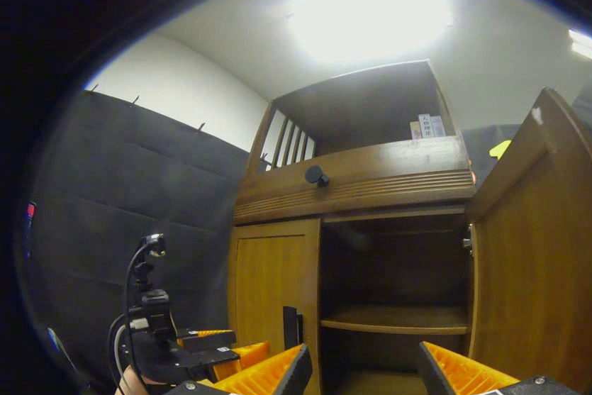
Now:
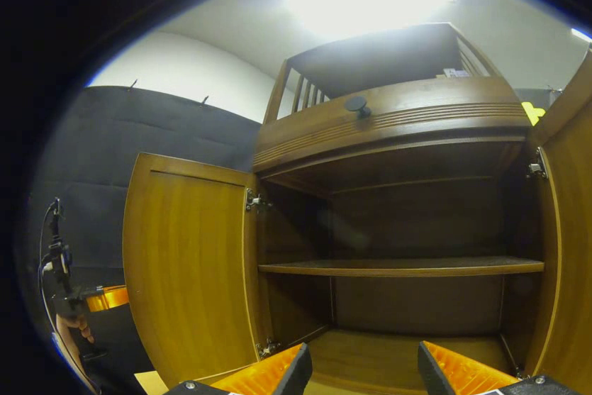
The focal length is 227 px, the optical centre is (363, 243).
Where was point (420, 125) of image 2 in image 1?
[371, 197]
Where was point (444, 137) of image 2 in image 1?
[387, 212]
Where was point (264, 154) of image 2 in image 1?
[242, 209]
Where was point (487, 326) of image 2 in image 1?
hidden
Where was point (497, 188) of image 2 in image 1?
[459, 239]
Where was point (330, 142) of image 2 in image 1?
[292, 208]
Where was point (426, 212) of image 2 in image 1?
[390, 261]
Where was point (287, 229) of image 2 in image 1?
hidden
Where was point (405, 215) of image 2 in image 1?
[371, 264]
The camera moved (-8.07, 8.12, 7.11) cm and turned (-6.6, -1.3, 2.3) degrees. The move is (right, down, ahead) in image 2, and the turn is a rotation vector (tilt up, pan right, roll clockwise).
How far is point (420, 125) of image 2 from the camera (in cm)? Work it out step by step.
Match in image 1: (371, 197)
Lens distortion: too large to triangulate
Depth: about 31.3 cm
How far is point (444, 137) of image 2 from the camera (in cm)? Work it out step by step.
Match in image 1: (387, 212)
Lens distortion: too large to triangulate
Depth: about 30.8 cm
